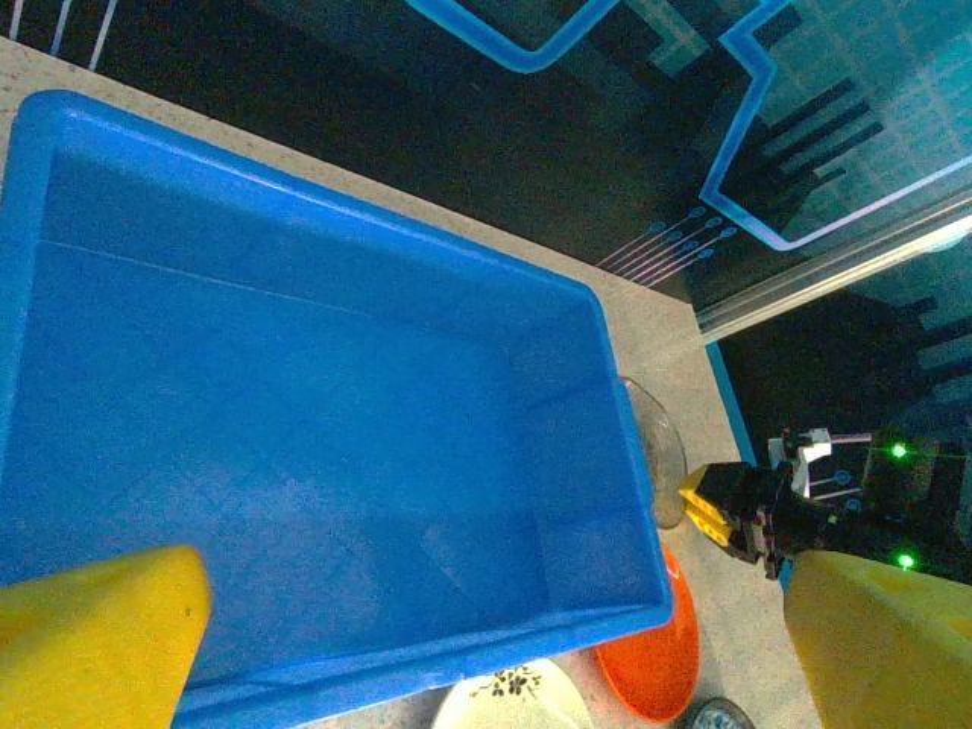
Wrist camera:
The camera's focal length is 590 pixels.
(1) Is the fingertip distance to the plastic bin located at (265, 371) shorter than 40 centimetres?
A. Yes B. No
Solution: A.
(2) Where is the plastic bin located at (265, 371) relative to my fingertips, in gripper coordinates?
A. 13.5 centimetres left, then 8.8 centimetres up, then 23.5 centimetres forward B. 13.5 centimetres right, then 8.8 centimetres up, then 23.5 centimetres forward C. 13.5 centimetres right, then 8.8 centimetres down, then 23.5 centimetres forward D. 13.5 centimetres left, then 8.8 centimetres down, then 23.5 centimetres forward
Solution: D.
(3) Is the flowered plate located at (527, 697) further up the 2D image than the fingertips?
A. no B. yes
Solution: A.
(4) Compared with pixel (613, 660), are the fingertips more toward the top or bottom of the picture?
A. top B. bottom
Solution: A.
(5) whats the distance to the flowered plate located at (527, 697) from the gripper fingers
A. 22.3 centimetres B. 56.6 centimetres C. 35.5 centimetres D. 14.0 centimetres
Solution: C.
